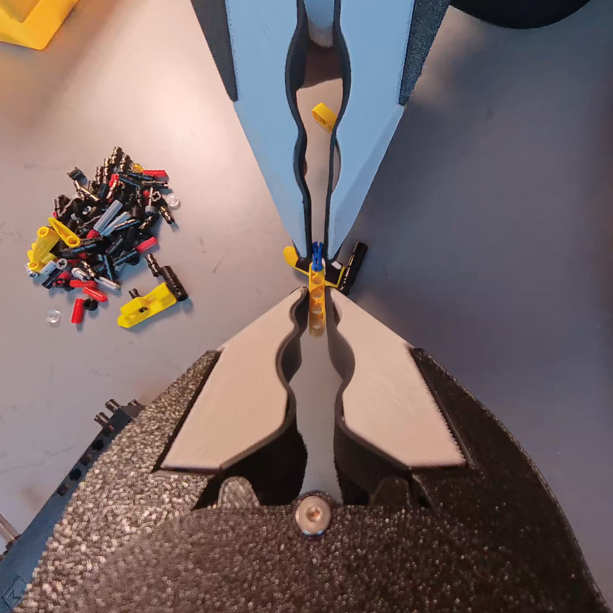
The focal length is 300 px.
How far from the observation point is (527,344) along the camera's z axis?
155 mm

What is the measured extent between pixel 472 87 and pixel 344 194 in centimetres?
16.1

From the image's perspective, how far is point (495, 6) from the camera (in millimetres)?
211

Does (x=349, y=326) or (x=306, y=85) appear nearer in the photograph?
(x=349, y=326)

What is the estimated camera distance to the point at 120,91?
25.6 cm

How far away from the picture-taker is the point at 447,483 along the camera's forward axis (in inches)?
2.26

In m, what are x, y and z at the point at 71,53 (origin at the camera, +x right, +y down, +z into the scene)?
(-0.194, -0.209, 0.278)

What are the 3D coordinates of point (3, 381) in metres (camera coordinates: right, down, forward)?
(-0.188, 0.048, 0.198)

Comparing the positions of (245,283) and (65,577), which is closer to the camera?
(65,577)

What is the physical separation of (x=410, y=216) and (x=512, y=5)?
0.164 metres

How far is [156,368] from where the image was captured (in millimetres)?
185

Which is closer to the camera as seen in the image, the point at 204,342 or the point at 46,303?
the point at 204,342

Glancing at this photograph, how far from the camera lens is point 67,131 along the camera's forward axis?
0.252 metres

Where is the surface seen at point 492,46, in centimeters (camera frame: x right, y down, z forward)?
(13.0, -18.0, 21.4)

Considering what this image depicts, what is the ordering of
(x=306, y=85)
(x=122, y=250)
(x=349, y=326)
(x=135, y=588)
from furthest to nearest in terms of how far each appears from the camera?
(x=122, y=250)
(x=306, y=85)
(x=349, y=326)
(x=135, y=588)

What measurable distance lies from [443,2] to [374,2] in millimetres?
23

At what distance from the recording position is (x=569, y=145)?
18.4 cm

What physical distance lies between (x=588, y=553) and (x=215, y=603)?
178 millimetres

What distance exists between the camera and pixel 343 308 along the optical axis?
118mm

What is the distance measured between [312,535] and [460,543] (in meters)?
0.024

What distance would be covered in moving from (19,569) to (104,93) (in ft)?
1.023

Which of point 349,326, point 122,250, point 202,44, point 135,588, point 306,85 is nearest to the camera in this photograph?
point 135,588

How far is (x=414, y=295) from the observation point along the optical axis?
173 mm
